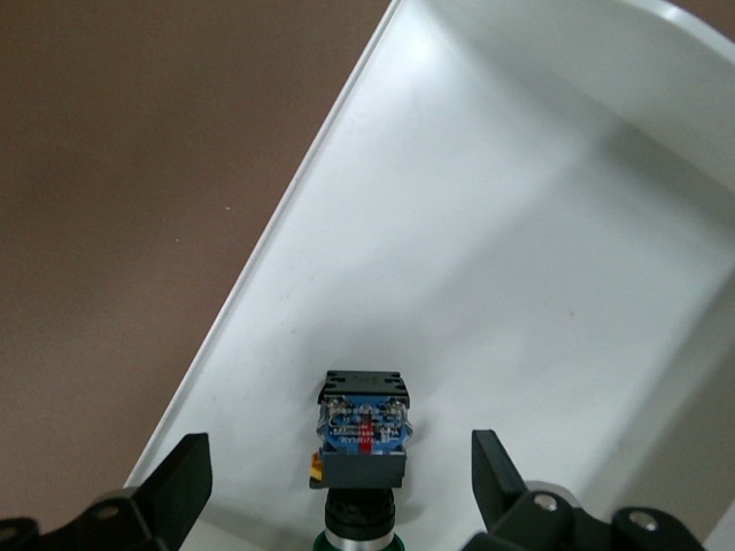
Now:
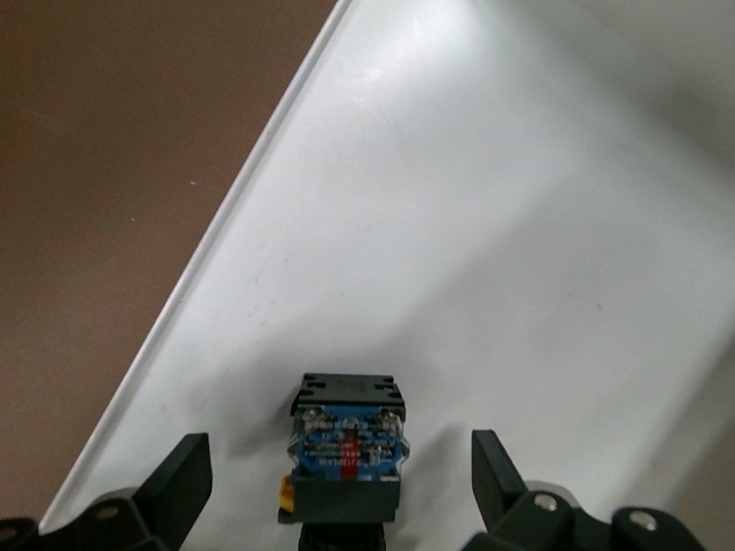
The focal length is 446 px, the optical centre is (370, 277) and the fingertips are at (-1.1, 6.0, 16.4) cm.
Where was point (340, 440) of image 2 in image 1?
[357, 422]
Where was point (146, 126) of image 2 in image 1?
[187, 161]
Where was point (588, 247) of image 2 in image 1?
[560, 262]
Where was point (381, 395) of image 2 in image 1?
[390, 387]
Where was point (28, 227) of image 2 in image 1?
[88, 248]
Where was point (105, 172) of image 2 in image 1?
[152, 200]
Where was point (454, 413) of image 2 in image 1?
[450, 399]
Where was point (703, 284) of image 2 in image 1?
[659, 293]
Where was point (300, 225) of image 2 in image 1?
[322, 251]
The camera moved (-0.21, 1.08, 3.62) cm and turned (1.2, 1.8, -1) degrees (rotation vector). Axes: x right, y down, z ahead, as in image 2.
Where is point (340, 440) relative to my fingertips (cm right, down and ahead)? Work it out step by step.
In image 1: (357, 422)
Lens distortion: small
Without the rotation = (357, 422) rotated by (-1.2, -1.8, 1) degrees = (340, 432)
Parallax in y = 432 - 440 = -8 px, too small to triangulate
Estimated depth ≈ 13.6 cm
Right of the camera = (x - centre x) · depth / focal length = (340 - 370) · 13.6 / 446 = -0.9 cm
Down from the camera = (y - centre y) · depth / focal length = (440 - 277) · 13.6 / 446 = 5.0 cm
From the fingertips = (right, down, depth) - fingertips = (-0.9, 5.0, 13.6) - (-1.1, 6.0, 16.4) = (0.2, -1.0, -2.8) cm
Would closing now pinch that exact spot? maybe
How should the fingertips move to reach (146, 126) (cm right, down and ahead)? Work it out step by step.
In image 1: (187, 161)
Lens distortion: small
Without the rotation = (187, 161) rotated by (-1.2, -1.8, 1) degrees = (173, 166)
Parallax in y = 166 - 126 = 40 px
Pixels from centre = 166 - 277 = -111 px
Depth = (focal length · move down - pixels from centre · move ahead) / parallax = (446 · 1.08 - (-111) · 3.62) / 40 = (481.68 - (-401.82)) / 40 = 883.5 / 40 = 22.1 cm
Right of the camera = (x - centre x) · depth / focal length = (146 - 370) · 22.1 / 446 = -11.1 cm
Down from the camera = (y - centre y) · depth / focal length = (126 - 277) · 22.1 / 446 = -7.5 cm
From the fingertips = (right, down, depth) - fingertips = (-11.1, -7.5, 22.1) - (-1.1, 6.0, 16.4) = (-10.0, -13.5, 5.7) cm
Would closing now pinch that exact spot? no
